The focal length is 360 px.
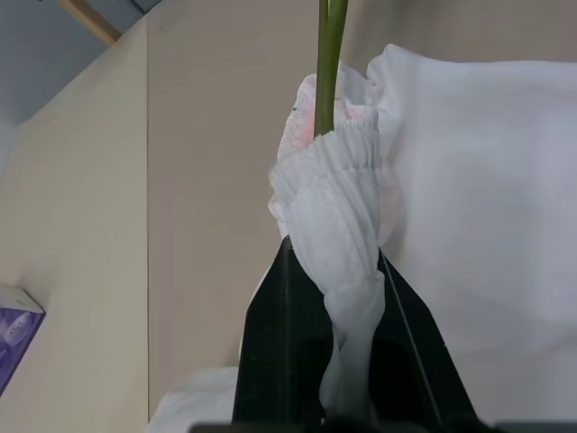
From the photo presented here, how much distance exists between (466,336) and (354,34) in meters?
0.272

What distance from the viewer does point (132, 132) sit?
1.553 ft

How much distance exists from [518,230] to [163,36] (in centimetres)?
57.3

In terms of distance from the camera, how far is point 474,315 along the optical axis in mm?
171

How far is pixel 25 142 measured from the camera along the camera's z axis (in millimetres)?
709

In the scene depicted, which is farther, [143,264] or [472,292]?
[143,264]

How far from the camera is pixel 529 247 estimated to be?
0.171 metres

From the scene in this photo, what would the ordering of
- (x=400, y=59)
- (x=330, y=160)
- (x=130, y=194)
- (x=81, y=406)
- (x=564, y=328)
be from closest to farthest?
(x=330, y=160) → (x=564, y=328) → (x=400, y=59) → (x=81, y=406) → (x=130, y=194)

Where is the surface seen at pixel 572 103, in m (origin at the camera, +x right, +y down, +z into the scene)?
(0.145, -0.059, 0.178)

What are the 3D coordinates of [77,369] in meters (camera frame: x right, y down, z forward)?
(-0.201, 0.145, 0.335)

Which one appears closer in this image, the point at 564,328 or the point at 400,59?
the point at 564,328

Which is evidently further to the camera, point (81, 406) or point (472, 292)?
point (81, 406)

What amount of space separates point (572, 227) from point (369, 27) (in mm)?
238

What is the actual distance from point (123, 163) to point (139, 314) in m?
0.220

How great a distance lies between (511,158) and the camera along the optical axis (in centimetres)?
18.9

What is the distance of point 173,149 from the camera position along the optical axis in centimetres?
40.3

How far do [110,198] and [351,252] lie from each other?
17.24 inches

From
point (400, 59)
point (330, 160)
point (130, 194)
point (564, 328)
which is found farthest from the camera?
point (130, 194)

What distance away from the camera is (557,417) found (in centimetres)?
14.1

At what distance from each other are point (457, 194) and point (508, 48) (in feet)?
0.385

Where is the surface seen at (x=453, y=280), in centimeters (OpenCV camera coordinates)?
(8.6, 3.2, 18.3)

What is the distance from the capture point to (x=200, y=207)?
0.333 metres

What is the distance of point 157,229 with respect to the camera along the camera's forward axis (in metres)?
0.356
